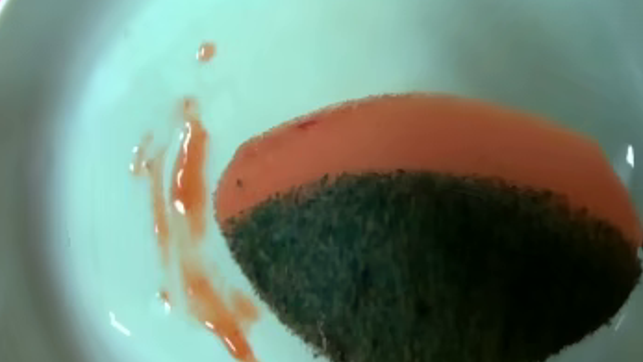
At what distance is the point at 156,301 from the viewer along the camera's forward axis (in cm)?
15.6

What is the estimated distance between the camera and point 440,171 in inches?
2.92

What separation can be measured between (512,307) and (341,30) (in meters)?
0.092

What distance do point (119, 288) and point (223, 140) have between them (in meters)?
0.044

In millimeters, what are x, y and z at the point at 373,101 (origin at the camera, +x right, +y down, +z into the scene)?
(8, -12, 91)

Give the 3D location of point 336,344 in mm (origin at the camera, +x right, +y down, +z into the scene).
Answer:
(2, 21, 78)

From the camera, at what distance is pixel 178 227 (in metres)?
0.152

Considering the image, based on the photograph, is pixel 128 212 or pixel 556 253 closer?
pixel 556 253

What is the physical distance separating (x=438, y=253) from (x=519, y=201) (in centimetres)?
1.2

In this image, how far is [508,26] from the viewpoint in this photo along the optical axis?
152 mm

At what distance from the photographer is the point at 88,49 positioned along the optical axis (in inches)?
5.67

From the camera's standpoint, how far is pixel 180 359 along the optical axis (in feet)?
0.525

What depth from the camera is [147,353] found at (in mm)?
159

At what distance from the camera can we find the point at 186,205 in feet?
0.496

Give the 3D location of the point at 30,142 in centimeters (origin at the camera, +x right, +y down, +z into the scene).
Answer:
(-6.4, -0.9, 14.6)

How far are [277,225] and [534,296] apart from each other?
3.5 cm

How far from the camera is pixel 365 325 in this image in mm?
76

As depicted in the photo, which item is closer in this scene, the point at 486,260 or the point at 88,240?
the point at 486,260

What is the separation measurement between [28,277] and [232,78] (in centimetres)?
6.5

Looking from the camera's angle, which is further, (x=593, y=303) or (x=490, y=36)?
(x=490, y=36)

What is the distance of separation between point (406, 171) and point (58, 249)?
0.106 metres
